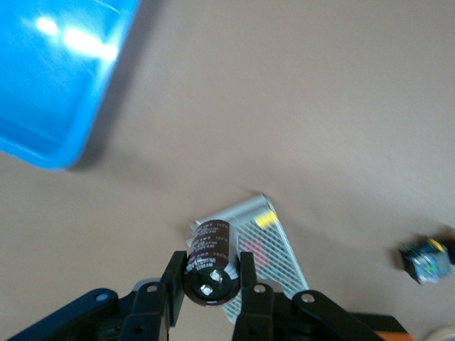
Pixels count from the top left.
the capacitor overall length: 51 mm
spatial distance the capacitor seen at (210, 275) to the blue tray seen at (60, 46): 297 mm
the capacitor_width: 27 mm
closer to viewer the capacitor vs the blue tray: the capacitor
